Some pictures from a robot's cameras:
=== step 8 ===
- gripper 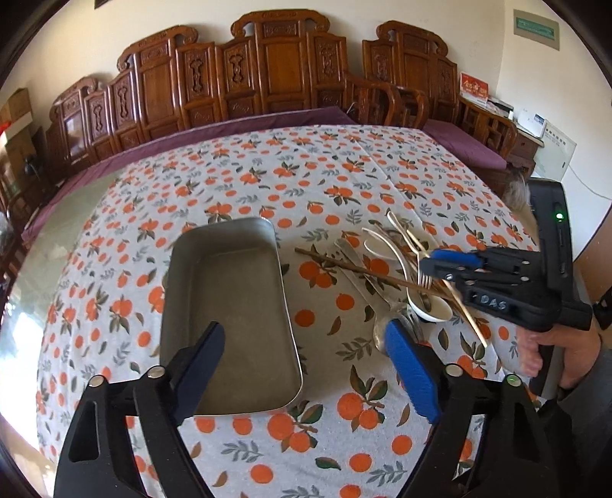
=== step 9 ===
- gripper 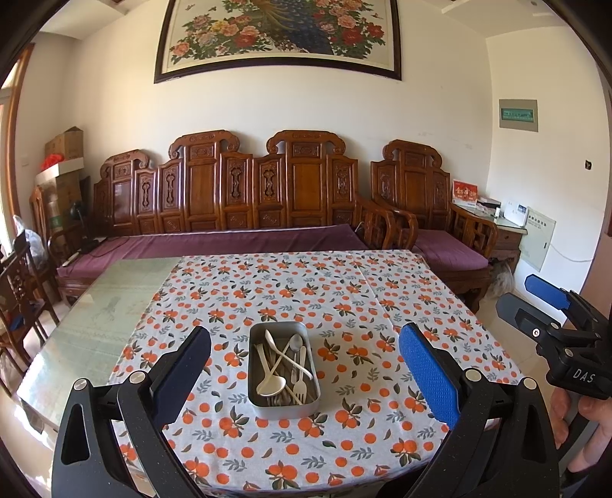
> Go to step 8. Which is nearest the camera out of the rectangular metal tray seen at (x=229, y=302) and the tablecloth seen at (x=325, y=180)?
The rectangular metal tray is closer.
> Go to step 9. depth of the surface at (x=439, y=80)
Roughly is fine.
125 centimeters or so.
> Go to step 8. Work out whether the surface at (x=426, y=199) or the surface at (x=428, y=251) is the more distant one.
Farther: the surface at (x=426, y=199)
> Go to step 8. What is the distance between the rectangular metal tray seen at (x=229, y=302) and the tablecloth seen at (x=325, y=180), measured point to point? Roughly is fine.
28 centimeters
